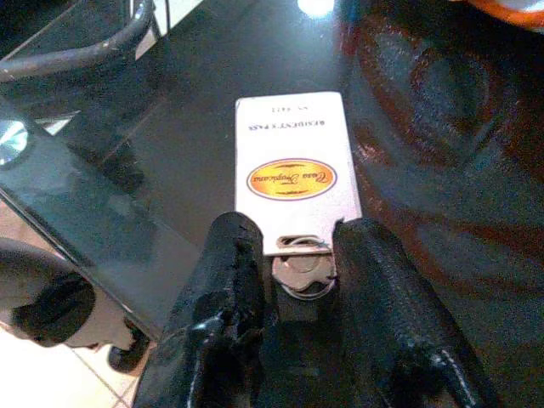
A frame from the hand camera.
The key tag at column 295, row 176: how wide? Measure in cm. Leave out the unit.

4

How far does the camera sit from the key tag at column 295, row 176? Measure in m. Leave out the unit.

0.13

